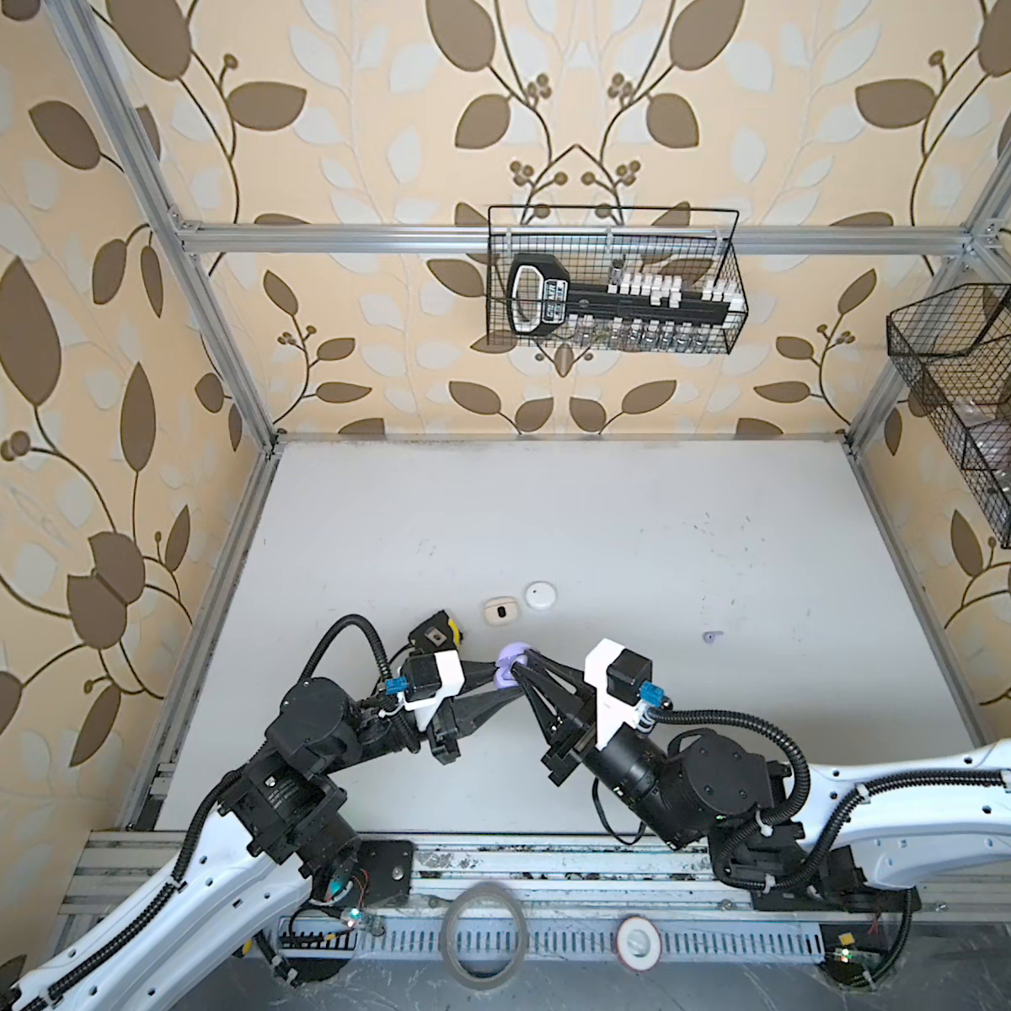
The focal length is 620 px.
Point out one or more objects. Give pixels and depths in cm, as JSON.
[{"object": "white earbud charging case", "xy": [541, 595], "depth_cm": 98.4}, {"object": "grey tape roll", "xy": [474, 890], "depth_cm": 70.5}]
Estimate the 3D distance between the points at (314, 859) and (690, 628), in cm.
60.7
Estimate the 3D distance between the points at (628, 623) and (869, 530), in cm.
48.5
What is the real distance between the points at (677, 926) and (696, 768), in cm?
39.2
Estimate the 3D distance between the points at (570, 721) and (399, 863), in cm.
39.0
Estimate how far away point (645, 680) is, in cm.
48.7
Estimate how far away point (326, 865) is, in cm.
63.6
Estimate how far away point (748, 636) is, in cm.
95.6
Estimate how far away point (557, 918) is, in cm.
72.6
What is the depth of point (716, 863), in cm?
52.2
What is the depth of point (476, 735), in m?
0.624
